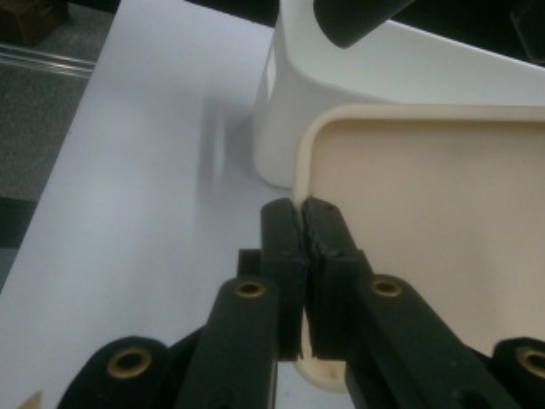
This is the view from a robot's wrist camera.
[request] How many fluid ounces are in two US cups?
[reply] 16 fluid ounces
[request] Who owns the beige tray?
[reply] Can't tell from the photo.
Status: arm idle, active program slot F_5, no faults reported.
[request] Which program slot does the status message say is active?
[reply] F_5
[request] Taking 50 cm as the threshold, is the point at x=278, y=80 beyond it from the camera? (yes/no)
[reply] No
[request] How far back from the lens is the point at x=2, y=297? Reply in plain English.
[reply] From where the picture was taken, the point at x=2, y=297 is about 17.4 cm away.
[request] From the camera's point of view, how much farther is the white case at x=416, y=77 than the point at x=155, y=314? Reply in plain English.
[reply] Seen from the camera, the white case at x=416, y=77 lies further off than the point at x=155, y=314 by about 10.0 cm.
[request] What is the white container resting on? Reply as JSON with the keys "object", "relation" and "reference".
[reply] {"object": "white container", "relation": "on", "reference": "white table"}
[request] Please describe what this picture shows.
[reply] A closed black gripper is held over the edge of a beige tray, with a white container behind it on a white table.
